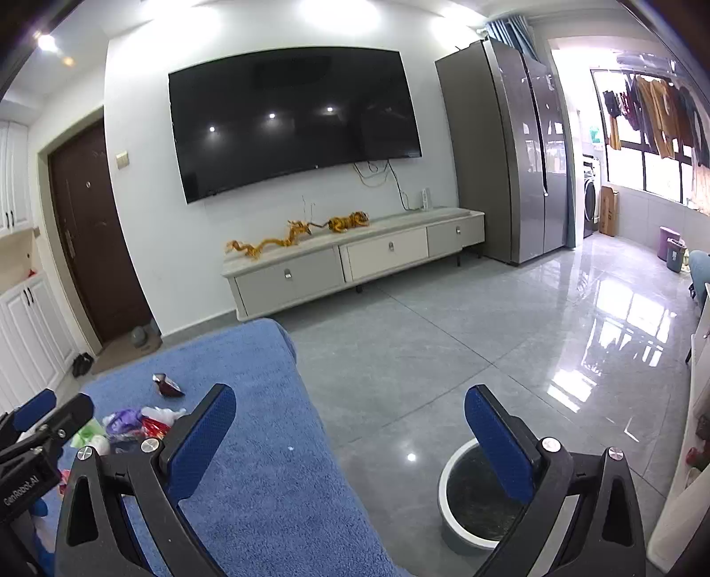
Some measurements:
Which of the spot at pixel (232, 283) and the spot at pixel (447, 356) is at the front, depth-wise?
the spot at pixel (447, 356)
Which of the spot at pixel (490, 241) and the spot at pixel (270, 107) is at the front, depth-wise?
the spot at pixel (270, 107)
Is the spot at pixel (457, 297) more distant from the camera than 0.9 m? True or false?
true
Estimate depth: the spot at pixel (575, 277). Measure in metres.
roughly 1.26 m
